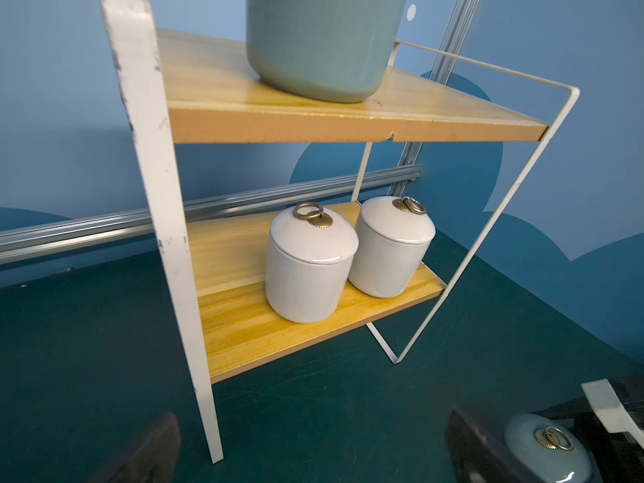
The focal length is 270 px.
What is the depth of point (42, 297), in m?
0.384
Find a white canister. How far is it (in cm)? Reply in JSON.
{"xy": [312, 240], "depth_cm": 20.2}
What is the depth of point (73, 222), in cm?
39.0
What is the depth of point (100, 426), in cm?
29.0
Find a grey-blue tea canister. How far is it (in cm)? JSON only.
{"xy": [320, 46], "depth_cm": 11.1}
